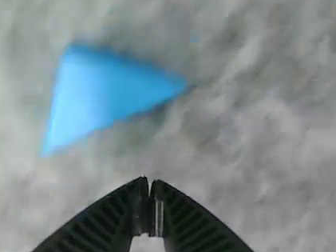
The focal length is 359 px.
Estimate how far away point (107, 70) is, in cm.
10.8
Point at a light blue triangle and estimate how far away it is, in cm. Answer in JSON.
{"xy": [102, 94], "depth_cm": 11.2}
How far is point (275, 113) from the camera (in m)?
0.113
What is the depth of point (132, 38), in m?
0.103
